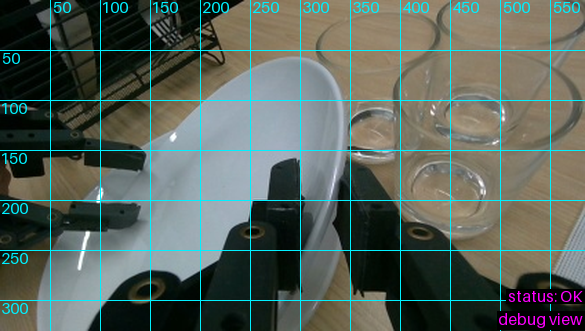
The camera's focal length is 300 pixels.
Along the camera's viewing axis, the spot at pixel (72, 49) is 10 inches out.
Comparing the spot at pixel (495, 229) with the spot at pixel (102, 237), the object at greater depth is the spot at pixel (102, 237).
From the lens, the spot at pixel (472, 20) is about 8 inches away.
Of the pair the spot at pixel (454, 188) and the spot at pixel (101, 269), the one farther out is the spot at pixel (101, 269).
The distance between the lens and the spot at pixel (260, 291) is 2 inches.
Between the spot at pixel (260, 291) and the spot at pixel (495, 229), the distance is 7 inches.
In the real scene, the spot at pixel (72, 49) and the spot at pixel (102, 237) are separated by 7 inches, point to point.
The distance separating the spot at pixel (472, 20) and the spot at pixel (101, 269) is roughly 12 inches.
